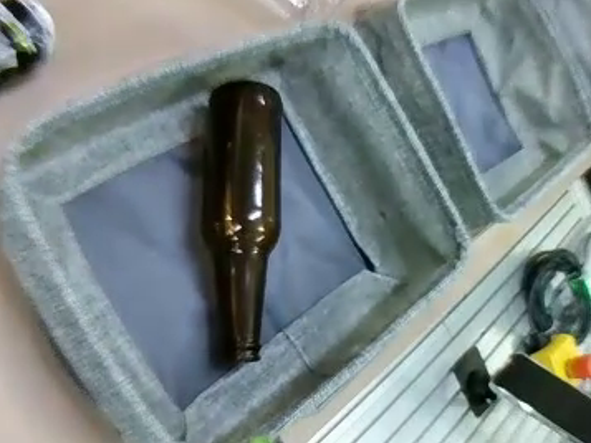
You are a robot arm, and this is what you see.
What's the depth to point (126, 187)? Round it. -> 40 centimeters.
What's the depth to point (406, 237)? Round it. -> 49 centimeters.
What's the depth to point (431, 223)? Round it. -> 47 centimeters.
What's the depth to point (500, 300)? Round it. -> 83 centimeters.
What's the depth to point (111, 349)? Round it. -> 36 centimeters.
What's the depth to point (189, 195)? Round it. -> 43 centimeters.
